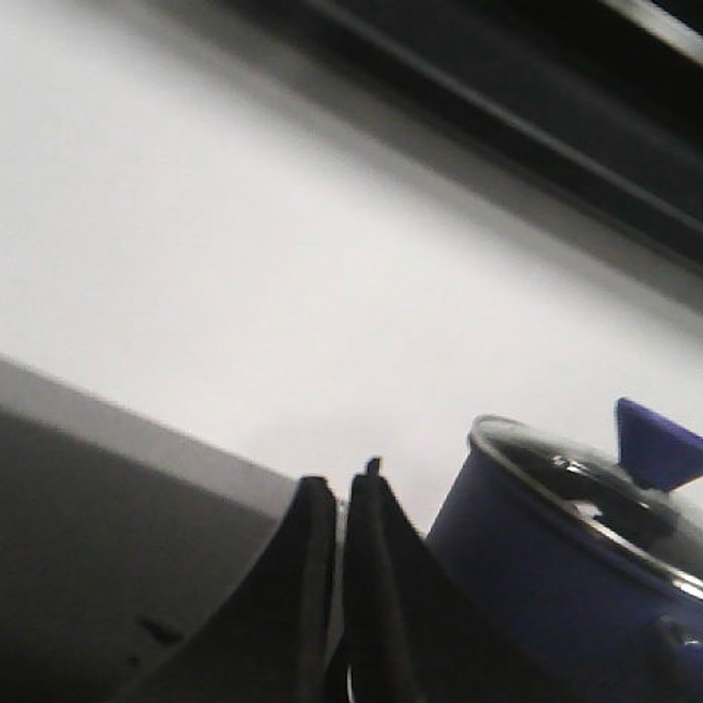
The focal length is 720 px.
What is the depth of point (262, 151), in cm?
56.0
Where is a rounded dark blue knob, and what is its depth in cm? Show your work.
Pixel: (664, 454)
Edges: (646, 486), (677, 425)
Size in pixels = sqrt((677 - 646)^2 + (486 - 425)^2) = 68 px
Real size ≈ 3.4 cm
Distance from the camera = focal length * real size / size in pixels = 720 * 3.4 / 68 = 36.0 cm
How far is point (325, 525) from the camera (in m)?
0.093
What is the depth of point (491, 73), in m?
0.514
